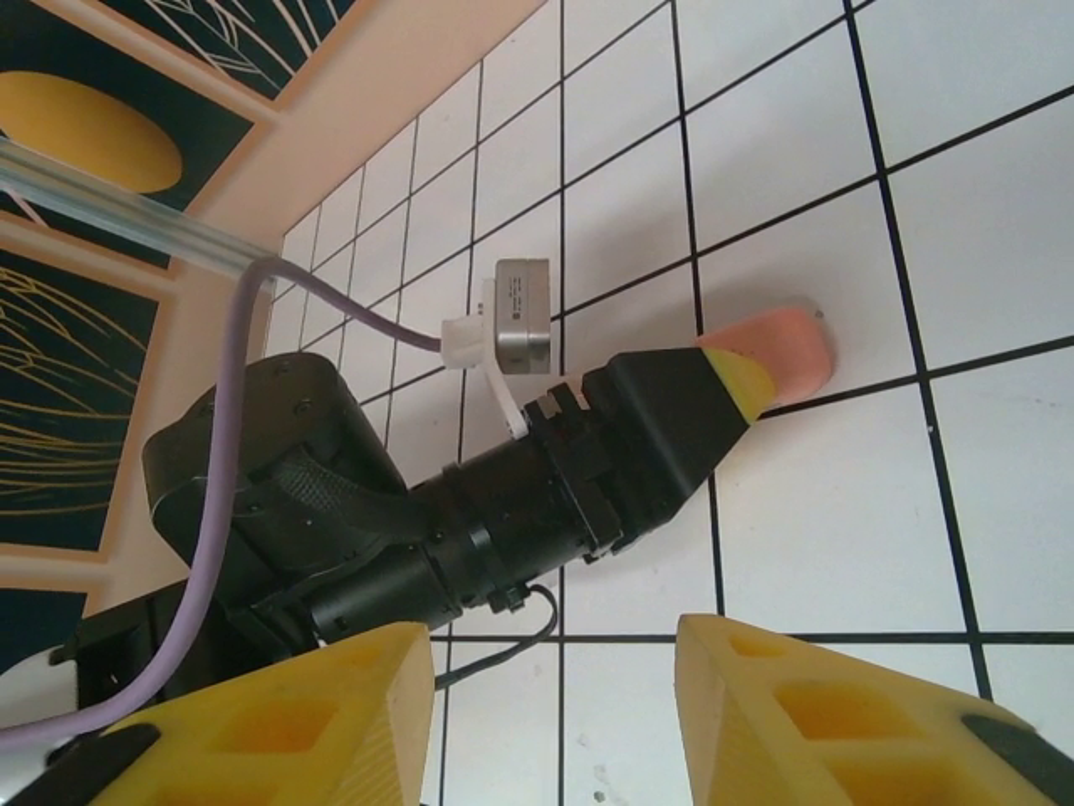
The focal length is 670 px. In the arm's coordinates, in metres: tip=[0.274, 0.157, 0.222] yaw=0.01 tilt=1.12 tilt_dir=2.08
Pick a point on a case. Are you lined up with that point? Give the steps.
Case: at (789, 350)
Where the gripper would land if lowered vertically: (981, 688)
Gap right in the image ≈ -0.030 m
Gap up in the image ≈ 0.136 m
Image right, in the arm's axes = (cos(yaw), sin(yaw)) = (cos(0.01), sin(0.01)) = (1.000, 0.010)
Image up, in the arm's axes = (-sin(yaw), cos(yaw)) = (-0.010, 1.000)
Move = gap right * image right + gap up * image up = -0.030 * (1.000, 0.010) + 0.136 * (-0.010, 1.000) = (-0.031, 0.136) m
Goal = tip + move = (0.274, 0.157) + (-0.031, 0.136) = (0.243, 0.293) m
Distance to move = sqrt((-0.031)^2 + 0.136^2) = 0.139 m
Lined up (within 0.02 m)? 0.139 >= 0.02, so no
